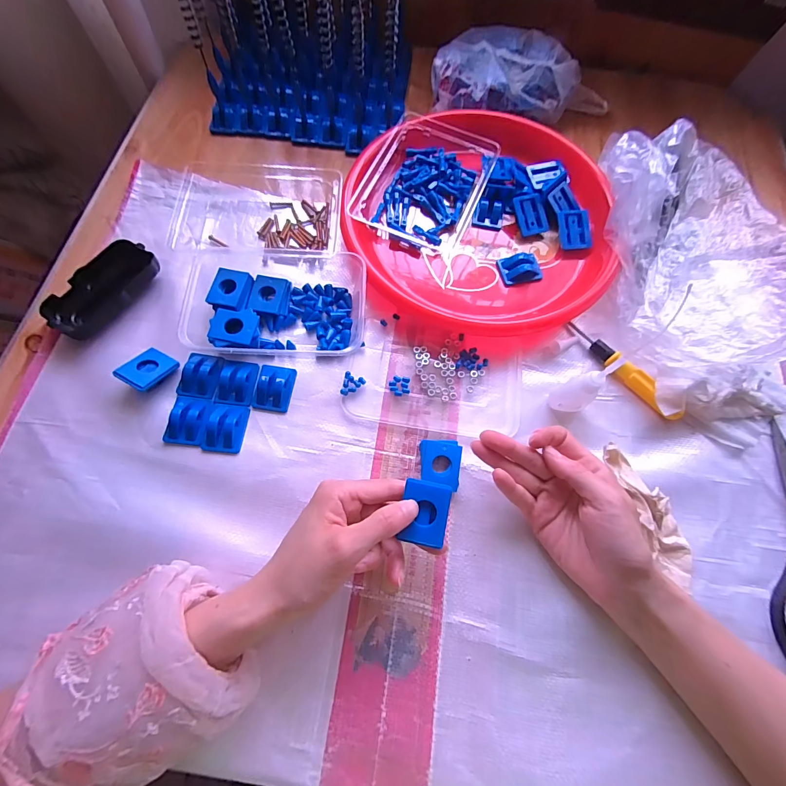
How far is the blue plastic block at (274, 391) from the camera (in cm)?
36.0
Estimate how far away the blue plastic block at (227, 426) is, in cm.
34.3
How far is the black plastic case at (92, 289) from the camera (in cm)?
37.9
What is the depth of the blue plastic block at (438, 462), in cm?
33.9
